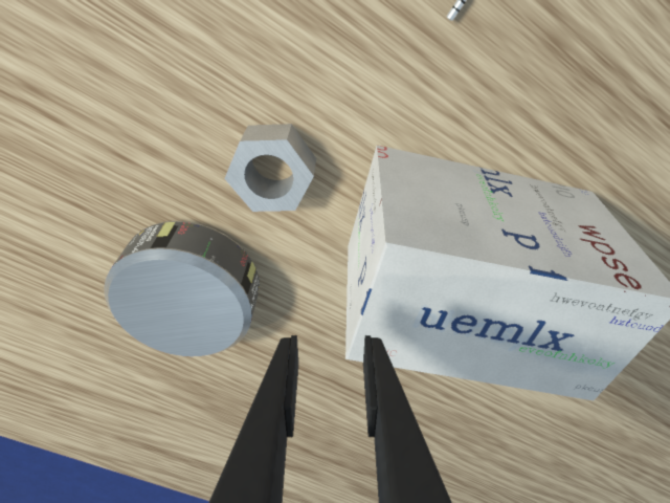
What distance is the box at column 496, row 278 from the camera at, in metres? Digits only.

0.168

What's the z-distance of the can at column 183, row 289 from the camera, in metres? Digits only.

0.248

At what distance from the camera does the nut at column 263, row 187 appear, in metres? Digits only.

0.236

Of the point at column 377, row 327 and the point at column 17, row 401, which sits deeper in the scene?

point at column 17, row 401

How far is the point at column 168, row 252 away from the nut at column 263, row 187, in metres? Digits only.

0.061

